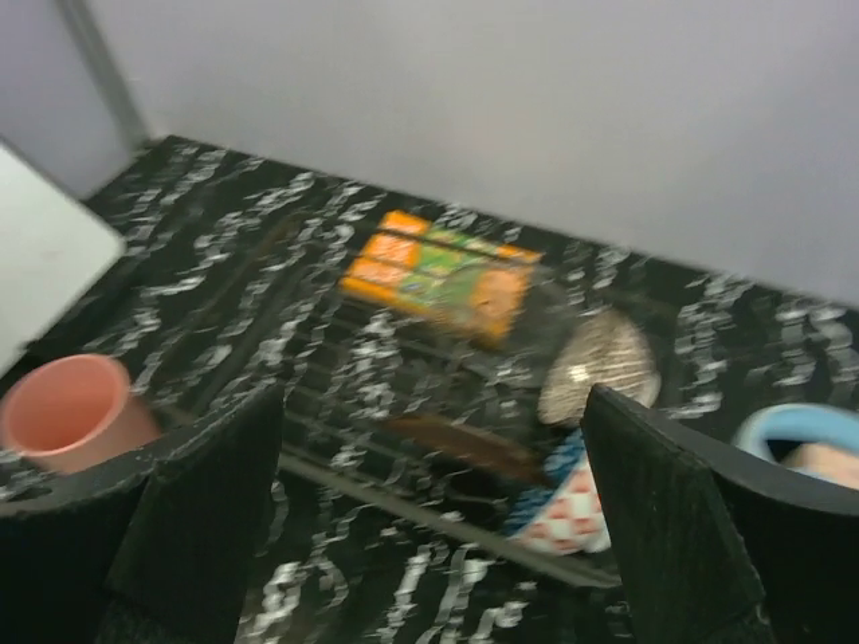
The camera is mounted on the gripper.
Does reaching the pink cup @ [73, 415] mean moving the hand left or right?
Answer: Left, as far as I can tell.
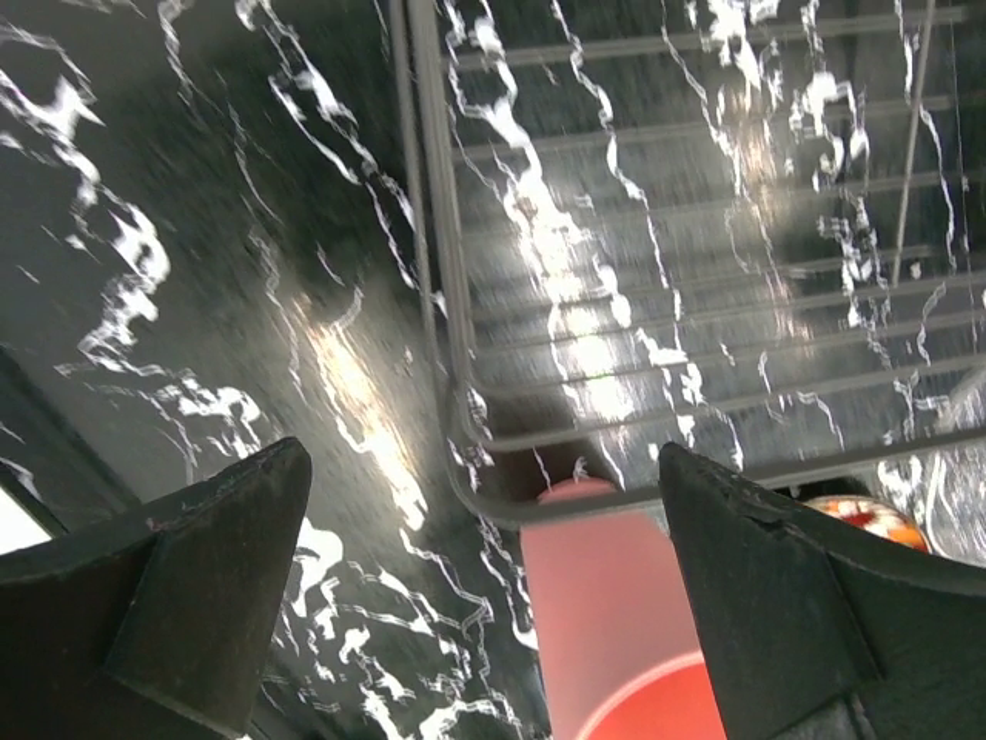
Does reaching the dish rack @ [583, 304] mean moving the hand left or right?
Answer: Right, as far as I can tell.
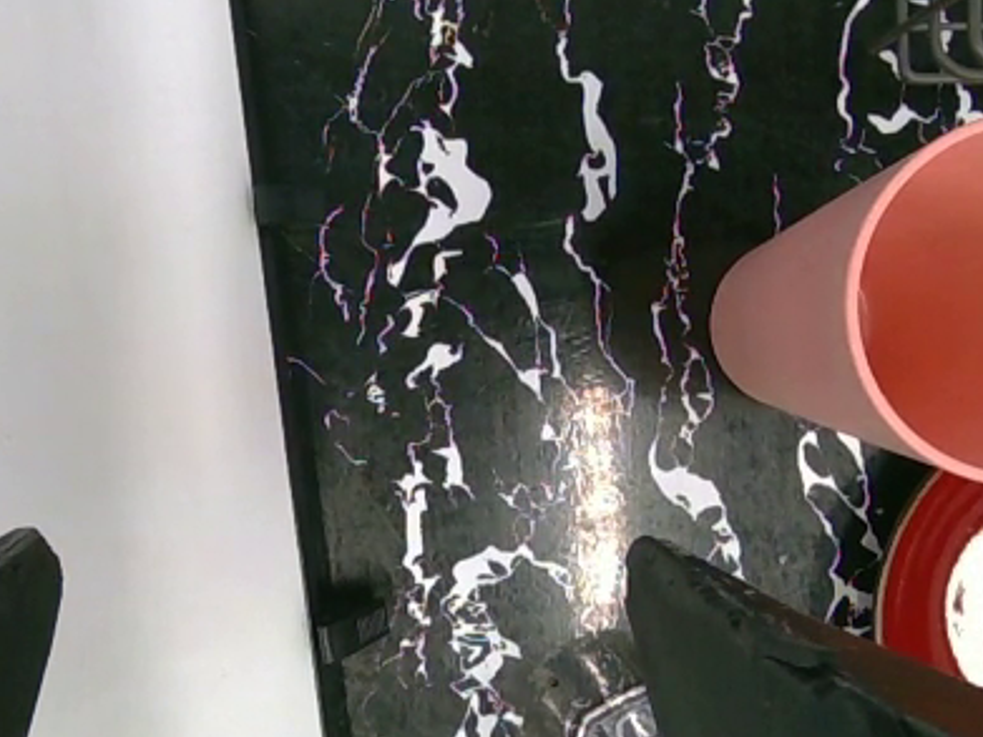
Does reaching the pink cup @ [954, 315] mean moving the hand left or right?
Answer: Right, as far as I can tell.
